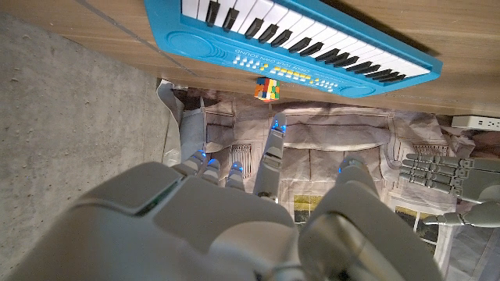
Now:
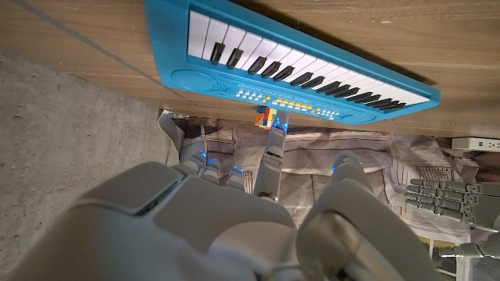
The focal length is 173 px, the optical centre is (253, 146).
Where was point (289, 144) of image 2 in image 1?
[289, 119]
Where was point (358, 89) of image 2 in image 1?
[357, 58]
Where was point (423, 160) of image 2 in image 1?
[420, 137]
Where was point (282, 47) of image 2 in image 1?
[279, 7]
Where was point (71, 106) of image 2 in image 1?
[67, 72]
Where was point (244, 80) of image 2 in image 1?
[241, 45]
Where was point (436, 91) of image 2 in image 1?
[438, 63]
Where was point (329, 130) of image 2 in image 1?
[330, 105]
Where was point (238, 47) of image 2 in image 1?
[234, 6]
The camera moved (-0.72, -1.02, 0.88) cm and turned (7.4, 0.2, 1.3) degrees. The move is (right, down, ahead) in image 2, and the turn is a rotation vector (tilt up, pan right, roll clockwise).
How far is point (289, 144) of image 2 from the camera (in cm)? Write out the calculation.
Same point in image 1: (289, 119)
Lens distortion: small
With the camera's turn undone = (289, 119) rotated by (-7.4, -0.2, -1.3) degrees = (288, 141)
Disparity in y = 141 - 144 = -3 px, too small to triangulate
Estimated depth ≈ 87.4 cm
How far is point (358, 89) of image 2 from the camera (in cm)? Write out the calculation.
Same point in image 1: (357, 58)
Lens distortion: small, but non-square pixels can throw off triangulation
Estimated depth ≈ 25.1 cm
